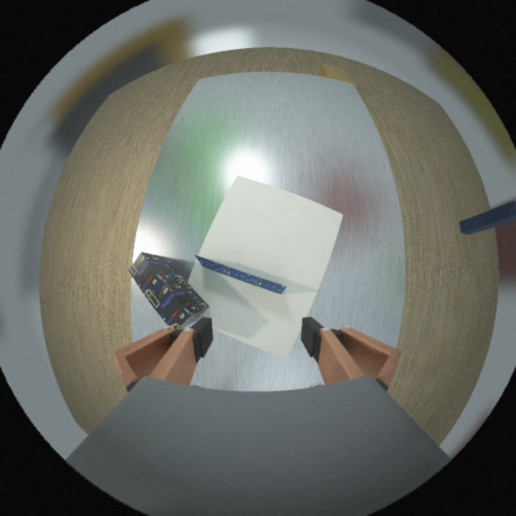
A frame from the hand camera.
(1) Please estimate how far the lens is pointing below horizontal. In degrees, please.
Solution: 83
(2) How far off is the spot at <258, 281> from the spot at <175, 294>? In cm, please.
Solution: 13.6
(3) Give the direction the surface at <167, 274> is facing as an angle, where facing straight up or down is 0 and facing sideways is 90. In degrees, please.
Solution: 90
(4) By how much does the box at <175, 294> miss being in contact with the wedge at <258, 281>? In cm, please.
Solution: 4.5
